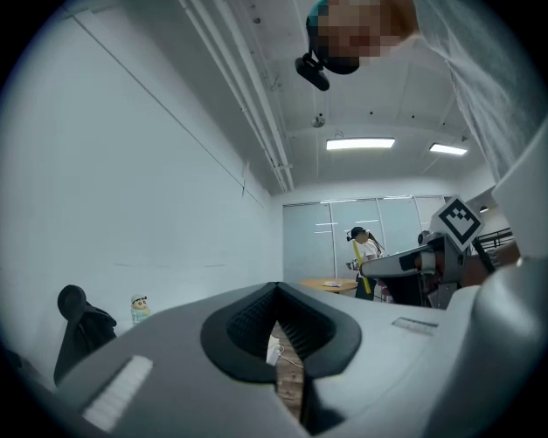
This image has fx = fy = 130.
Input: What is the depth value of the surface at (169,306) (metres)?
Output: About 0.661 m.
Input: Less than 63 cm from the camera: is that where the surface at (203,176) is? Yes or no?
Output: no
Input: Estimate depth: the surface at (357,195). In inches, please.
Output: Maybe 104.0 in.
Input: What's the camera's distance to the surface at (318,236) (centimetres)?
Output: That's 260.1 cm.
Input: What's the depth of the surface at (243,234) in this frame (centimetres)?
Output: I'd say 178.0 cm.
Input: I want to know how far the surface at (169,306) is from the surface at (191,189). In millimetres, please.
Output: They're about 911 mm apart.
